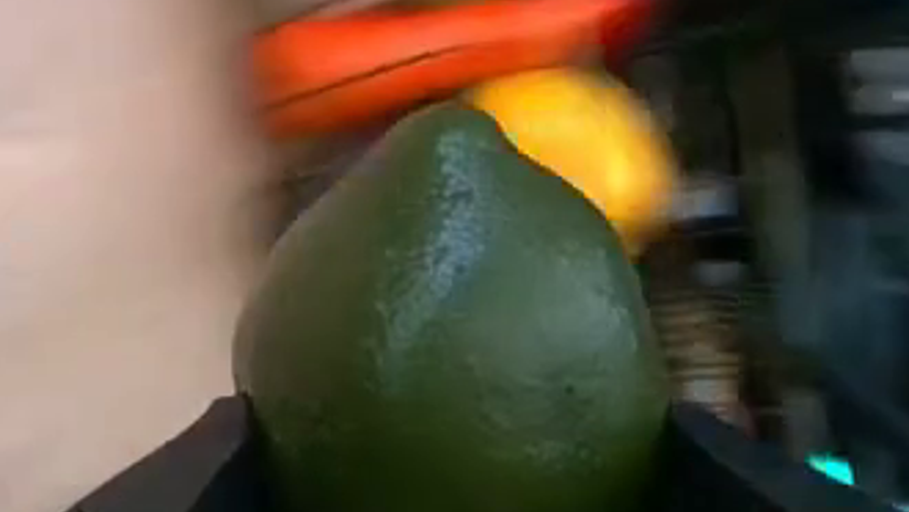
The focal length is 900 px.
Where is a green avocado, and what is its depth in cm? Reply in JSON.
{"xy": [455, 400], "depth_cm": 8.5}
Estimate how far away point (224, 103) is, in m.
0.27
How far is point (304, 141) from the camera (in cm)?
29.8
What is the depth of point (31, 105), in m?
0.22
